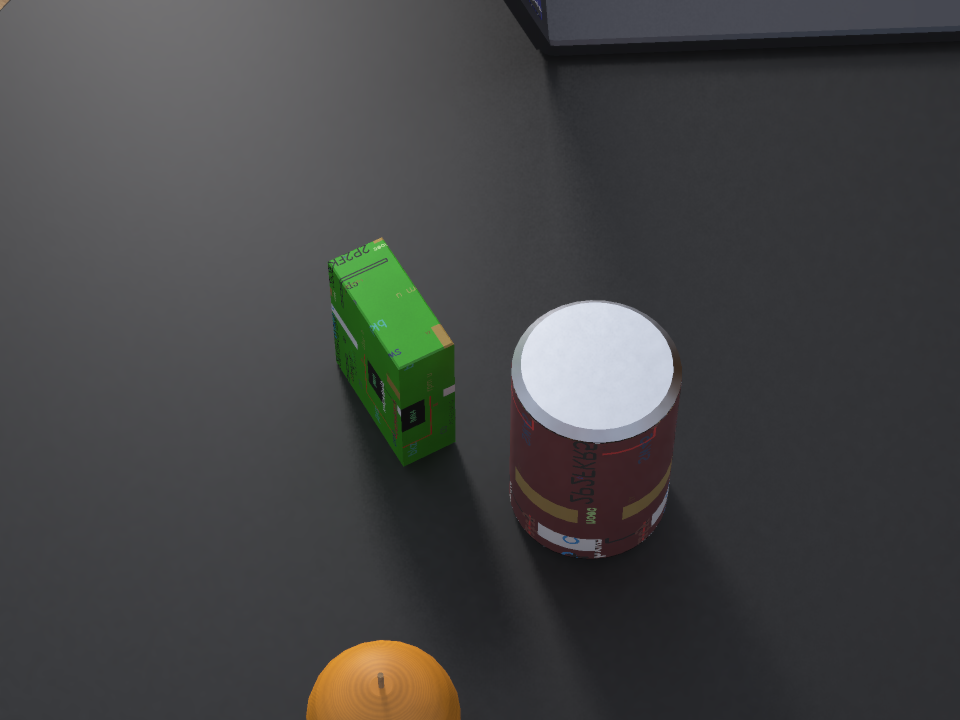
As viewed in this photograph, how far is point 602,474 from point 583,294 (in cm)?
17.1

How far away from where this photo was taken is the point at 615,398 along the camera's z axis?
106.9 centimetres

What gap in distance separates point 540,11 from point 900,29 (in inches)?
7.48

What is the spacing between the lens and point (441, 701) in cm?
105.4

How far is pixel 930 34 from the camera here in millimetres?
1317

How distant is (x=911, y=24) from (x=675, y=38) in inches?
4.92

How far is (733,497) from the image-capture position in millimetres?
1169

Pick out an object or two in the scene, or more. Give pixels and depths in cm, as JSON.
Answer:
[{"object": "box", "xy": [393, 351], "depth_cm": 111.3}]

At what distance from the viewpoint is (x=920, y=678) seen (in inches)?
43.99

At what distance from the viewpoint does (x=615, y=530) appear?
3.698 feet

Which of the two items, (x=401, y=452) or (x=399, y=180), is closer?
(x=401, y=452)

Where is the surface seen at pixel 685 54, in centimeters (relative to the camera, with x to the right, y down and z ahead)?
(10.9, -16.2, 132.0)

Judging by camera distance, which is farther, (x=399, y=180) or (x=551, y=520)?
(x=399, y=180)

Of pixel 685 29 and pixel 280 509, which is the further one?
pixel 685 29

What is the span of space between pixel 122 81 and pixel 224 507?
0.876ft

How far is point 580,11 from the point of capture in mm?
1320

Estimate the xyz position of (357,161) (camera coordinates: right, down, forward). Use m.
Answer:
(-0.063, -0.102, 1.280)

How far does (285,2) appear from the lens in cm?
134.0
